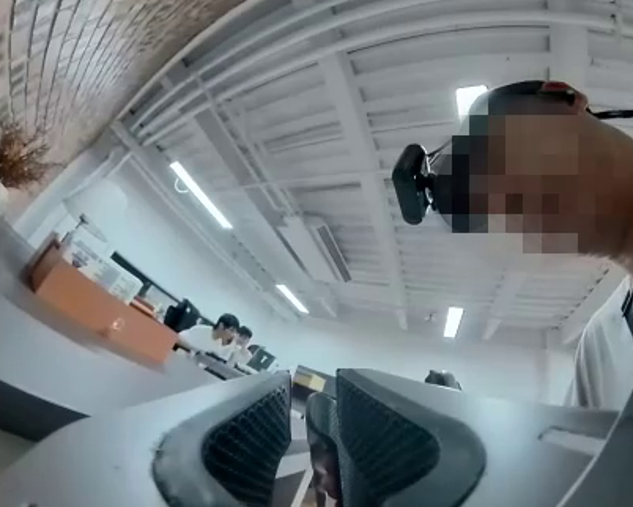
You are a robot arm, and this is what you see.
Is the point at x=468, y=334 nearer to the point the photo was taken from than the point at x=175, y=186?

nope

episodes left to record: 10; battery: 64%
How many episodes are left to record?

There are 10 episodes left to record.

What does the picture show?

A tilted wide-angle view from a gripper shows an indoor workspace with a white beamed ceiling, a person with a blurred face wearing a head-mounted device, and other people in the background.

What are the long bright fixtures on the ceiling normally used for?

Lighting the room

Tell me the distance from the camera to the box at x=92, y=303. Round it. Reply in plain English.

About 0.3 metres.

